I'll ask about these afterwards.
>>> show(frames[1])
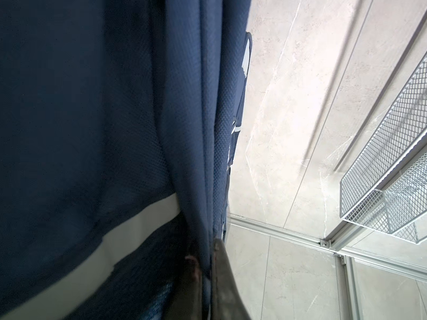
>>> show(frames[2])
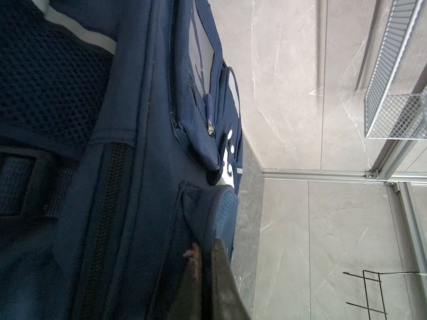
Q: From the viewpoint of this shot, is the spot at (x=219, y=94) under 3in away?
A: No
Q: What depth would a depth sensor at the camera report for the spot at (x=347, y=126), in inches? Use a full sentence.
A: The spot at (x=347, y=126) appears at a camera distance of 20.5in.
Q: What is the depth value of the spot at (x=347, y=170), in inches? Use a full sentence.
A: The spot at (x=347, y=170) lies at roughly 28.7in from the camera.
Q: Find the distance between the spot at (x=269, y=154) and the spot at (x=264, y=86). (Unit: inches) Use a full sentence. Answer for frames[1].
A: In the real scene, the spot at (x=269, y=154) and the spot at (x=264, y=86) are separated by 7.5in, point to point.
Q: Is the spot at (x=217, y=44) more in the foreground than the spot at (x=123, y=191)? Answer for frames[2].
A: No
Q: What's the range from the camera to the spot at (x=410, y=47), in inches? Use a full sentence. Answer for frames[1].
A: The range from the camera to the spot at (x=410, y=47) is 10.1in.
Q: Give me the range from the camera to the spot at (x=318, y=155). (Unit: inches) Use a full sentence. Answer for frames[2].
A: As far as I can tell, the spot at (x=318, y=155) is 26.6in from the camera.
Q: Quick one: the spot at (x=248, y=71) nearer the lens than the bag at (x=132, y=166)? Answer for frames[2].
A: No
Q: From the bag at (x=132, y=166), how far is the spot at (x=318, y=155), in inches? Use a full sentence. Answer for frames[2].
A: Measured point to point, the bag at (x=132, y=166) and the spot at (x=318, y=155) are 28.8in apart.
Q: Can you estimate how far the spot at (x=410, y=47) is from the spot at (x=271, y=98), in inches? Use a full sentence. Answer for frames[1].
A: Between the spot at (x=271, y=98) and the spot at (x=410, y=47), the distance is 7.9in.
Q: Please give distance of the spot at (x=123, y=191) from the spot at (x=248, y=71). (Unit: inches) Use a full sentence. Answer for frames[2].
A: The distance from the spot at (x=123, y=191) to the spot at (x=248, y=71) is 16.6in.
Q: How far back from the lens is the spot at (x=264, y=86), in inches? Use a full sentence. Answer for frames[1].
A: Relative to the camera, the spot at (x=264, y=86) sits at a depth of 14.3in.
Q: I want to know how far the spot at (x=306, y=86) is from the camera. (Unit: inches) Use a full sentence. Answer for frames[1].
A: The depth at the spot at (x=306, y=86) is 13.3in.
